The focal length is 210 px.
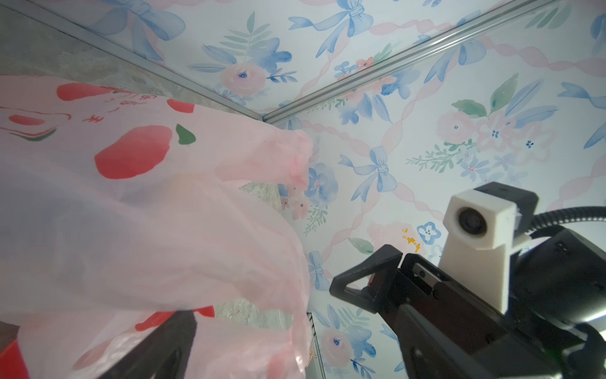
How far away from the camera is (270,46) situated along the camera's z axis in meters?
0.49

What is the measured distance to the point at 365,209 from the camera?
0.72 meters

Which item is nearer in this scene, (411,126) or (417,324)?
(417,324)

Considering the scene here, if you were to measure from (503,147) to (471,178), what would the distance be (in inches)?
3.97

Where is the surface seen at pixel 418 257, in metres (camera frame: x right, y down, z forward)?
(0.120, 0.059, 0.211)

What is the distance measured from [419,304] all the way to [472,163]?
0.58 meters

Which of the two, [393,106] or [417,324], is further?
[393,106]

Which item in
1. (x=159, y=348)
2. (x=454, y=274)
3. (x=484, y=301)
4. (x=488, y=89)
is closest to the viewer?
(x=159, y=348)

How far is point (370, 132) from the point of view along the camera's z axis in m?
0.70

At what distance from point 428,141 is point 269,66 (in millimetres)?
504

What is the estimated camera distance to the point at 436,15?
1.697ft

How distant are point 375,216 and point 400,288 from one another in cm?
52.3

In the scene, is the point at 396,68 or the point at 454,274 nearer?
the point at 454,274

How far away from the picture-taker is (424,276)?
19.6 centimetres

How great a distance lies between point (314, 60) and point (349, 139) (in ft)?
0.87

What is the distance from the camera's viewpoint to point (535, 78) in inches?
21.14

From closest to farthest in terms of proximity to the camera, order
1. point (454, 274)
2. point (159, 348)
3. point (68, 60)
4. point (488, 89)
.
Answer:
point (159, 348) → point (454, 274) → point (68, 60) → point (488, 89)

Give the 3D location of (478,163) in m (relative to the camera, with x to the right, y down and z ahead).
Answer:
(0.504, -0.081, 0.591)

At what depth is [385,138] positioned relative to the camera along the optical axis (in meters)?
0.69

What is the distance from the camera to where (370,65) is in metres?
0.66

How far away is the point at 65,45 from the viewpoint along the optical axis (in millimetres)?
307

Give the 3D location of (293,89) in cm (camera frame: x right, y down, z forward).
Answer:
(-1.5, -32.1, 69.1)

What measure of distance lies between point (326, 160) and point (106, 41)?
1.994ft
